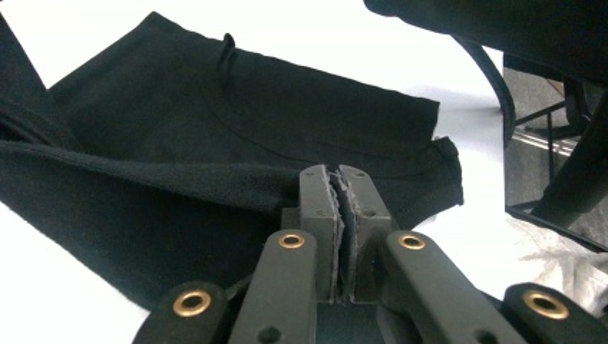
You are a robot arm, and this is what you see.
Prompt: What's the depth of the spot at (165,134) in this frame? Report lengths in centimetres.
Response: 25.1

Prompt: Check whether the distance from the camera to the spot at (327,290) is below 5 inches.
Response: yep

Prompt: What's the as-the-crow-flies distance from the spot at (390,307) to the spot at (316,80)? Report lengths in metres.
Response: 0.262

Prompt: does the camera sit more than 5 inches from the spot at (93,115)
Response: yep

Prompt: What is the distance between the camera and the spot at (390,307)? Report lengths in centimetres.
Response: 7.2

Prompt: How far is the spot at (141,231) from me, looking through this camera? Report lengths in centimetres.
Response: 19.3

